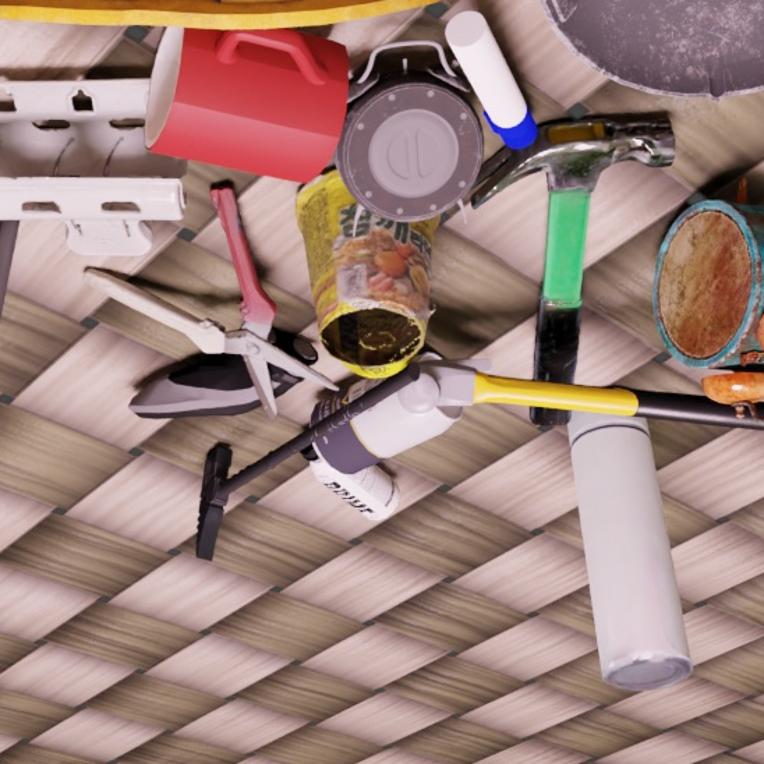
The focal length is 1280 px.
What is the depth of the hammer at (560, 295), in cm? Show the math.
Edges: (660, 112), (537, 380)
Actual span across the line of sight ≈ 21.4 cm
Apparent span = √((660 − 537)² + (380 − 112)²) = 295 px
Distance from the camera = focal length × actual span / apparent span = 1280 × 21.4 / 295 = 92.9 cm
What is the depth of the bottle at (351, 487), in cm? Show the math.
Edges: (315, 446), (397, 510)
Actual span across the line of sight ≈ 8.9 cm
Apparent span = √((397 − 315)² + (510 − 446)²) = 104 px
Distance from the camera = focal length × actual span / apparent span = 1280 × 8.9 / 104 = 109.5 cm
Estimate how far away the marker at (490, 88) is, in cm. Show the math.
Edges: (457, 12), (527, 146)
Actual span across the line of sight ≈ 8.9 cm
Apparent span = √((527 − 457)² + (146 − 12)²) = 151 px
Distance from the camera = focal length × actual span / apparent span = 1280 × 8.9 / 151 = 75.4 cm
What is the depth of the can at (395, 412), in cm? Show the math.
Edges: (314, 441), (473, 386)
Actual span across the line of sight ≈ 13.2 cm
Apparent span = √((473 − 314)² + (441 − 386)²) = 168 px
Distance from the camera = focal length × actual span / apparent span = 1280 × 13.2 / 168 = 100.6 cm
